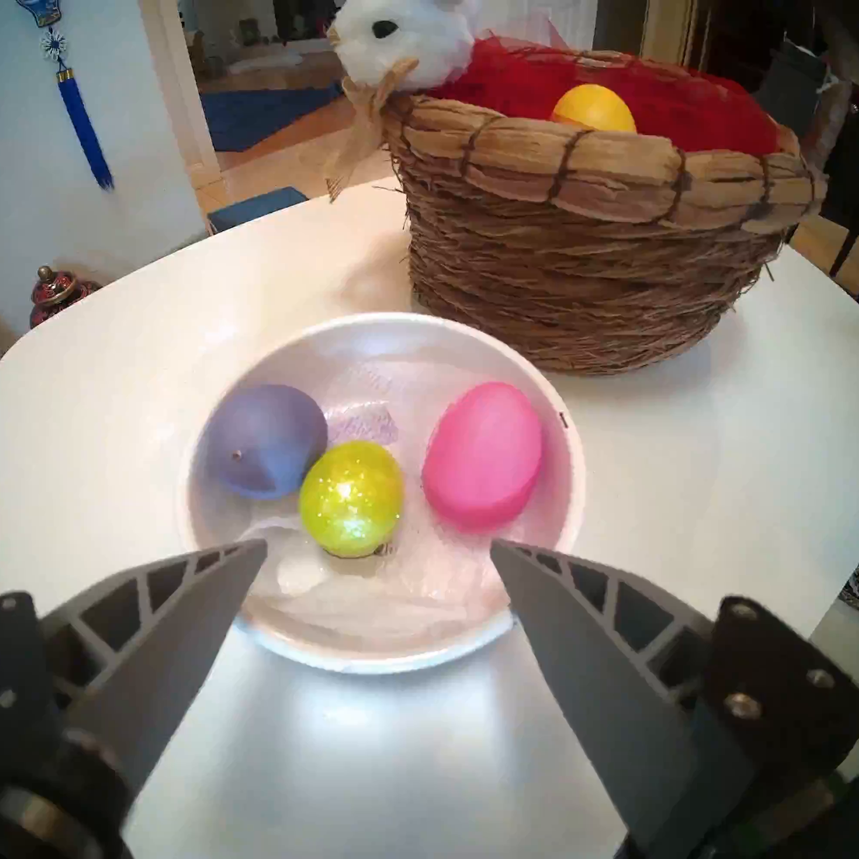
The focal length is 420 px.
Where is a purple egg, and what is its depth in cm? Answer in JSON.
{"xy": [268, 431], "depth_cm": 14.1}
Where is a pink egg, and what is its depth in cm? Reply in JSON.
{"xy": [484, 454], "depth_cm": 13.8}
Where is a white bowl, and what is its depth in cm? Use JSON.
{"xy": [311, 362], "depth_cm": 18.3}
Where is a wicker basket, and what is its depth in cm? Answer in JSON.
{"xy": [599, 252], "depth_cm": 15.4}
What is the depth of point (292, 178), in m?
2.30
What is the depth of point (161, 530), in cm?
18.6
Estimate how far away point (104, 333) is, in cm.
27.7
